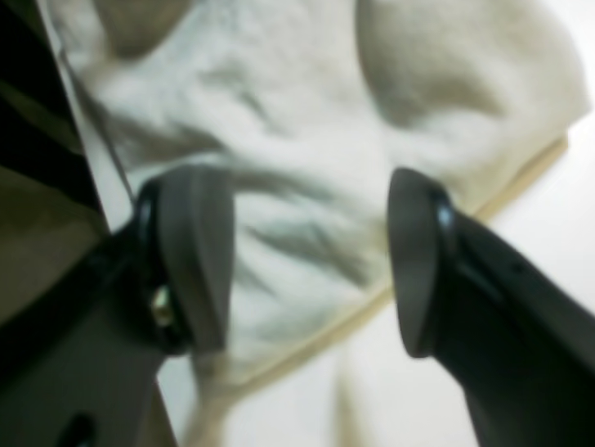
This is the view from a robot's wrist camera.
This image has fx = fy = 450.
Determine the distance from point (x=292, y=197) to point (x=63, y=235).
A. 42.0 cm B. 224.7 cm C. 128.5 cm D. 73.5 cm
C
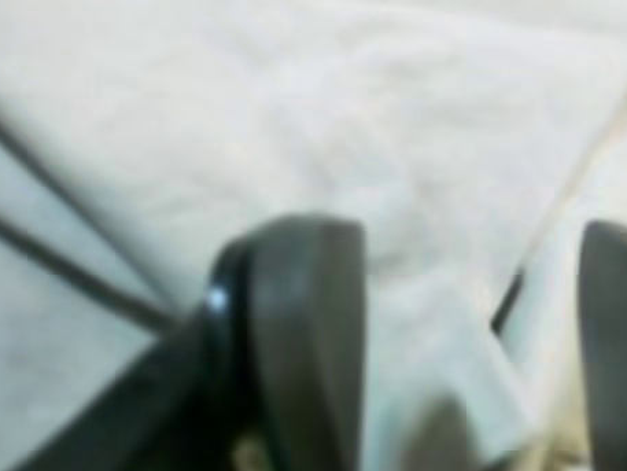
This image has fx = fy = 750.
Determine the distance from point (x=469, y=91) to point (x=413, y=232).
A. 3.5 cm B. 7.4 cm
A
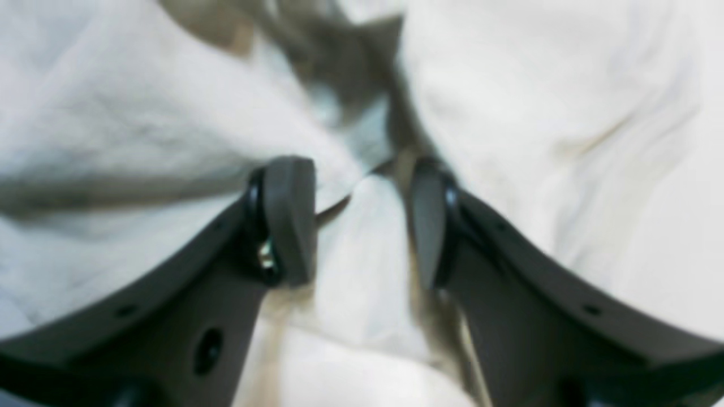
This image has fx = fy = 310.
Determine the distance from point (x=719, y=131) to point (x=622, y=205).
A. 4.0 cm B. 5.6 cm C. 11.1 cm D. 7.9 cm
D
